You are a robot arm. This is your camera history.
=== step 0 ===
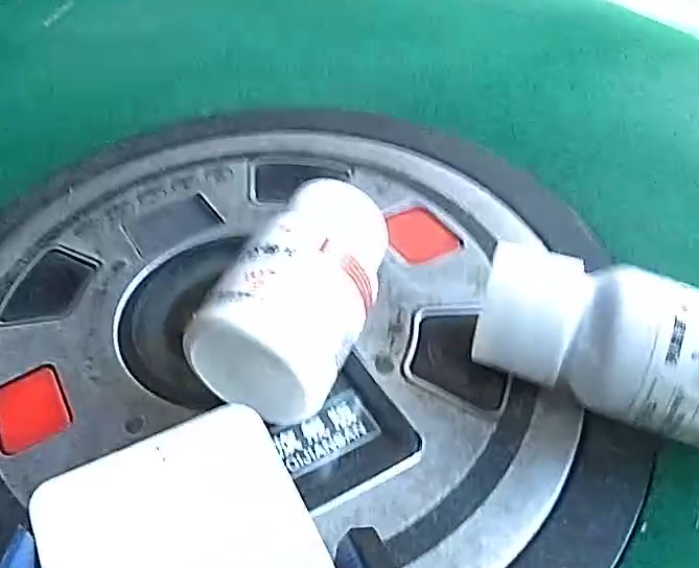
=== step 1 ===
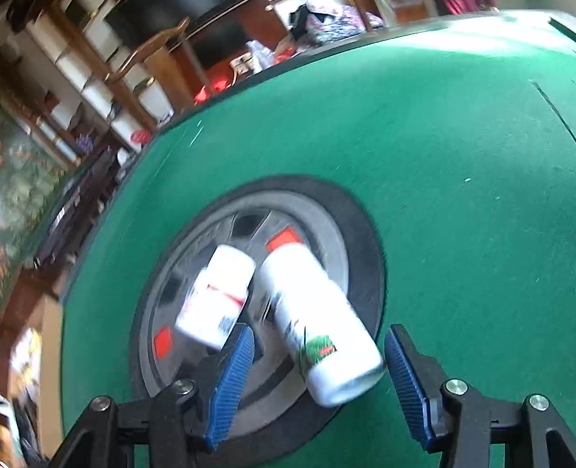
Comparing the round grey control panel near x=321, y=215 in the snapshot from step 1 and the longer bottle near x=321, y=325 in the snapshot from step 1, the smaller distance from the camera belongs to the longer bottle.
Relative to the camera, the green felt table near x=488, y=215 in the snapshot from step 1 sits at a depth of 13.3 cm.
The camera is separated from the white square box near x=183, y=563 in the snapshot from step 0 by 9.9 cm.
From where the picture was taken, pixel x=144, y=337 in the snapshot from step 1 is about 22.4 cm away.
